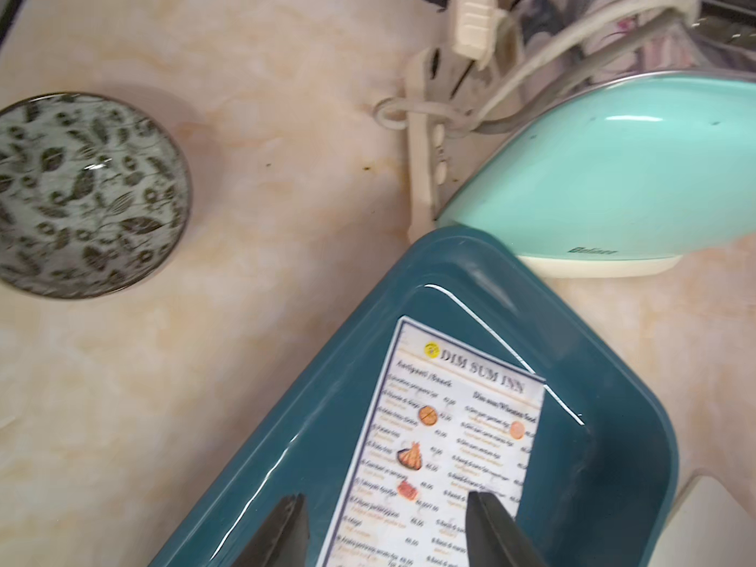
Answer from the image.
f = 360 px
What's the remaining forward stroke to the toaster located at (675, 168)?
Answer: Around 14.0 cm
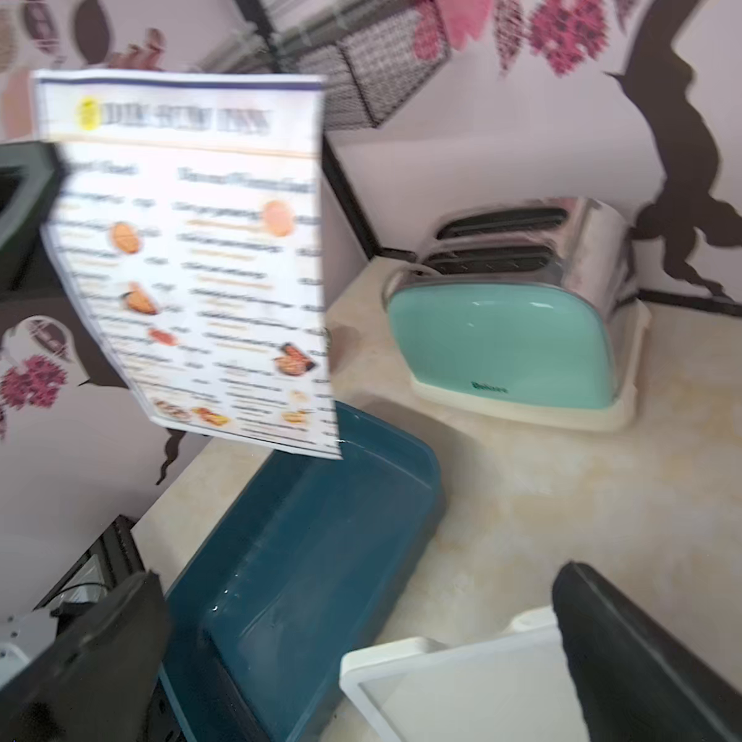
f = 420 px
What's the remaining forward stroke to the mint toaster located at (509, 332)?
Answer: Around 33.1 cm
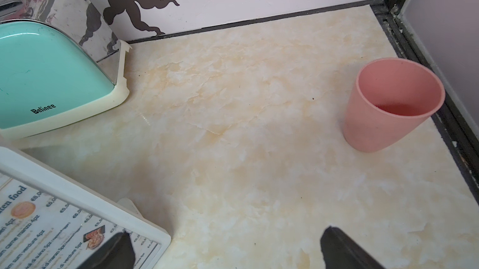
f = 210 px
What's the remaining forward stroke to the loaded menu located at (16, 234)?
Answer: Around 4.6 cm
